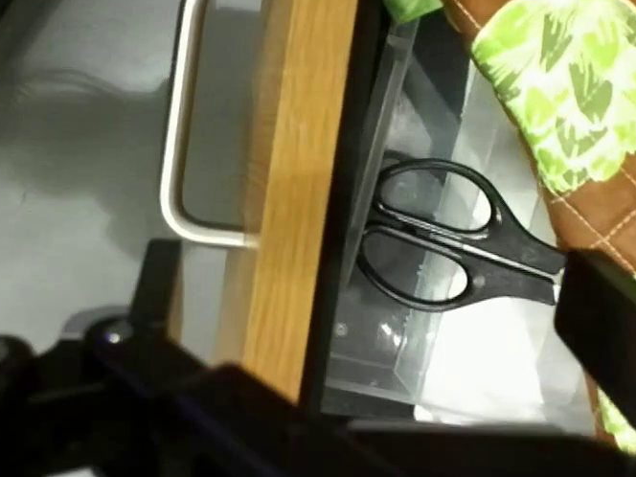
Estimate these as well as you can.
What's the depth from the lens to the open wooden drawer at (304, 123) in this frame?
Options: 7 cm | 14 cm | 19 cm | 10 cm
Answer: 19 cm
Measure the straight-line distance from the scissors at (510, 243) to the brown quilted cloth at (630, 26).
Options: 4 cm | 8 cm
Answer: 8 cm
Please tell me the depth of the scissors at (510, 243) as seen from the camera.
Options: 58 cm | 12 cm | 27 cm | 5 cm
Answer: 27 cm
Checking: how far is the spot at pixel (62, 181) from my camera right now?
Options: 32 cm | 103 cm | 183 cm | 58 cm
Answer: 103 cm
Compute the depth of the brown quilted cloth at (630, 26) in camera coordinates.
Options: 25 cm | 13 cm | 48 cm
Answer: 25 cm
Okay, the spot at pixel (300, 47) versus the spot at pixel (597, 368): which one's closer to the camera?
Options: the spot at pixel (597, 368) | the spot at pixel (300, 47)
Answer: the spot at pixel (597, 368)
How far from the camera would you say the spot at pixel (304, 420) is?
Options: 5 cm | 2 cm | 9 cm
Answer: 9 cm
